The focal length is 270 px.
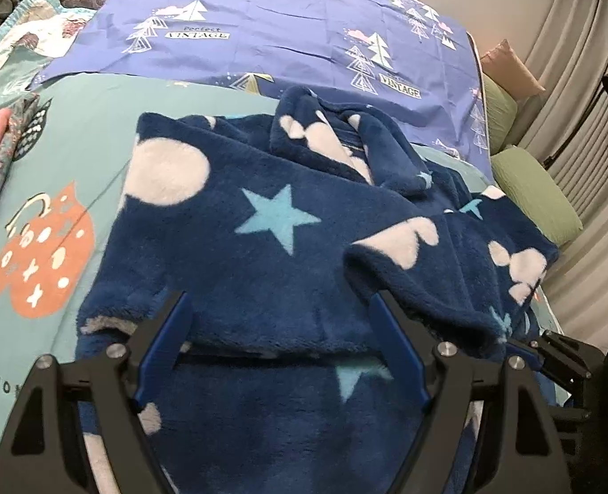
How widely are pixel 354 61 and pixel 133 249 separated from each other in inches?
29.47

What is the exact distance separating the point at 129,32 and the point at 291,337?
0.80 m

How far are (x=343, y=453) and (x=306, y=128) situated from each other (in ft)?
0.81

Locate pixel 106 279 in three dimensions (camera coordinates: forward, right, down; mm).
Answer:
(106, -93, 17)

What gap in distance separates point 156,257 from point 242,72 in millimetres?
506

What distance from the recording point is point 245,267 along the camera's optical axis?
0.463 feet

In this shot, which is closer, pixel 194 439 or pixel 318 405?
pixel 194 439

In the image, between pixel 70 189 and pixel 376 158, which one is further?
pixel 376 158

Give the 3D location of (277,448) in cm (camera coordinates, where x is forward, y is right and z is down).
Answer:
(9.6, -0.9, 8.9)

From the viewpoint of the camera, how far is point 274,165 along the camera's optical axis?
0.19 meters

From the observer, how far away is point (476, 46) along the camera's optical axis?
0.86 metres

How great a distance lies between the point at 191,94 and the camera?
0.30 meters

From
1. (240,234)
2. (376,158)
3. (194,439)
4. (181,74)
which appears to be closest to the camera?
(194,439)

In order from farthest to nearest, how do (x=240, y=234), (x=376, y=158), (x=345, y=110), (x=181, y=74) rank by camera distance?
(x=181, y=74), (x=345, y=110), (x=376, y=158), (x=240, y=234)

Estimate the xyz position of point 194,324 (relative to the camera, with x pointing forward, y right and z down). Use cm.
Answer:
(11.3, -4.8, 3.6)

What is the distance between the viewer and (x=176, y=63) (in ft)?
1.41

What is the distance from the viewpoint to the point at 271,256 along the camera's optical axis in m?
0.15

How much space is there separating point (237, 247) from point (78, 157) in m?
0.22

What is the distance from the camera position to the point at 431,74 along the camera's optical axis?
0.76 m

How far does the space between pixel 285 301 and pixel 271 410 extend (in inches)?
2.19

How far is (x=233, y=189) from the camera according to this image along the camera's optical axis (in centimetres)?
16.6

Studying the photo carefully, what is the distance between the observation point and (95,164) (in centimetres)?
19.1

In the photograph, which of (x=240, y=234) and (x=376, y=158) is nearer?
(x=240, y=234)
